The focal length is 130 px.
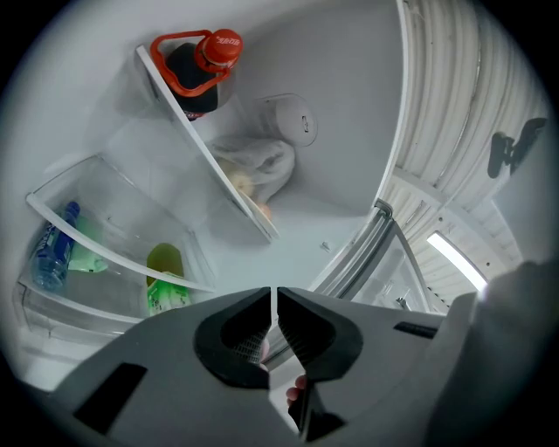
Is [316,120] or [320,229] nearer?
[316,120]

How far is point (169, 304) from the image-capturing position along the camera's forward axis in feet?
0.711

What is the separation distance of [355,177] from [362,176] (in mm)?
17

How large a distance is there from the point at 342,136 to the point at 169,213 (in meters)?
0.527

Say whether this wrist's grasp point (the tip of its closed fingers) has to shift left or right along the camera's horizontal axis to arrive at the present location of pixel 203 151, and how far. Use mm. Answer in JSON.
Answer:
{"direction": "left", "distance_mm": 97}

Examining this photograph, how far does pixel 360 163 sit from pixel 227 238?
39.3 centimetres

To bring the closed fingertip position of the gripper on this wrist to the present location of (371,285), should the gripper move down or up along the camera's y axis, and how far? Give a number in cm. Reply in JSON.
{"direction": "down", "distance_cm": 8.1}

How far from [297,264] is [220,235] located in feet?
0.851

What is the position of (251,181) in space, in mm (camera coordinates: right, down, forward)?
(-68, -109, 329)

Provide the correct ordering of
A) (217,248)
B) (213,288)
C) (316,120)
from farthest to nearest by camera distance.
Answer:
1. (217,248)
2. (213,288)
3. (316,120)

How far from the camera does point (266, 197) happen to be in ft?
1.234

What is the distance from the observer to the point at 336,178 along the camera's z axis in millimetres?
294

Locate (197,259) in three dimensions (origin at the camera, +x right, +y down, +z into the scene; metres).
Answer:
(-0.254, 0.115, 0.371)

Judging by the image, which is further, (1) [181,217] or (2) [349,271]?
(1) [181,217]

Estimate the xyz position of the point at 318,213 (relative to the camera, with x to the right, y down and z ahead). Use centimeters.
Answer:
(11.0, -2.7, 35.3)

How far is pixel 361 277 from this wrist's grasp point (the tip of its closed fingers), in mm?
223

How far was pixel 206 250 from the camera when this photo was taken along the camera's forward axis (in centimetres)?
38.5

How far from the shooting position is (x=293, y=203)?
0.393 meters

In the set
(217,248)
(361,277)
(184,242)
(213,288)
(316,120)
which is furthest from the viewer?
(184,242)

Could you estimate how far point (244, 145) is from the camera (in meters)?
0.354

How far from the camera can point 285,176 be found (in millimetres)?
356

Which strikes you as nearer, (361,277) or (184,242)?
(361,277)

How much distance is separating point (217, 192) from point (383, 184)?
500 mm

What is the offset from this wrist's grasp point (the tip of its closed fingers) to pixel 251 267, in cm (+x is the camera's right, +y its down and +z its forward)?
(-7.5, 5.9, 21.2)

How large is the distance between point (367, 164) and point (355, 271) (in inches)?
8.64

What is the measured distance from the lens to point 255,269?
318mm

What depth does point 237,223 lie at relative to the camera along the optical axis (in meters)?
0.411
